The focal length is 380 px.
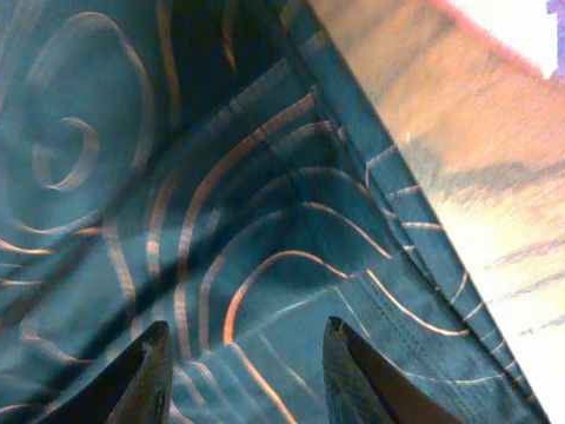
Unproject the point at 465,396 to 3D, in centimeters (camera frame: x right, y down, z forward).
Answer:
(6.8, 6.9, 15.0)

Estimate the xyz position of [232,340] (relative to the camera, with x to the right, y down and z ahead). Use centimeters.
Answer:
(-1.9, 4.9, 14.3)

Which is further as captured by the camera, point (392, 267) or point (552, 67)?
point (392, 267)

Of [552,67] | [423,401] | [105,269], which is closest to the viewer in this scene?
[423,401]

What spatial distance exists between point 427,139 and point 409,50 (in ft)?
0.09

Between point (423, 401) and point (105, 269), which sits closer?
point (423, 401)

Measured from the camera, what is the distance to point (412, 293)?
0.453 ft

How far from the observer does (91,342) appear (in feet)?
0.47

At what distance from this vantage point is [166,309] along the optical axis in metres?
0.14

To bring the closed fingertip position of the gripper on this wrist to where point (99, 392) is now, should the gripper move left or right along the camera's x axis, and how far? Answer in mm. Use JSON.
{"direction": "left", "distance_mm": 20}

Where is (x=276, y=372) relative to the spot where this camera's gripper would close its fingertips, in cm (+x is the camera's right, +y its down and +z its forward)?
(0.7, 2.7, 5.3)

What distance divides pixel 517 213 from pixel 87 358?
165 millimetres

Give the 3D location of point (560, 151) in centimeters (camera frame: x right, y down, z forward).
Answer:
(8.6, -1.9, 12.6)

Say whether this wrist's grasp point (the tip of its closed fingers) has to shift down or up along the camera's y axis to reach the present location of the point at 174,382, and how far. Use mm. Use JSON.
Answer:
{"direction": "down", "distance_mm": 33}

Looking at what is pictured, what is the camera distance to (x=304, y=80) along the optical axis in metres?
0.12

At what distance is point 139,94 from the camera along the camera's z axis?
0.390ft

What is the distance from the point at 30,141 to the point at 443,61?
0.14 meters

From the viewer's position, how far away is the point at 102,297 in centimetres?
13.8

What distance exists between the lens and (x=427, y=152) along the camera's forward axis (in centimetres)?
12.5

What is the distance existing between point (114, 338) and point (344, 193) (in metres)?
0.10

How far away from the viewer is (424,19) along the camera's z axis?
115 millimetres

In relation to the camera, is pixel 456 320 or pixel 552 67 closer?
pixel 552 67

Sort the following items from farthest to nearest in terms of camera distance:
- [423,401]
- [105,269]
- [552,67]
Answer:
1. [105,269]
2. [552,67]
3. [423,401]

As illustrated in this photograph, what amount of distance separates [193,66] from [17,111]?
0.204 feet

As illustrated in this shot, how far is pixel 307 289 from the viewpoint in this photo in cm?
13.8

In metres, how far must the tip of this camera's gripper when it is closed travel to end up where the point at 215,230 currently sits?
0.05

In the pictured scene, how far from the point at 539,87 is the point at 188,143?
108mm
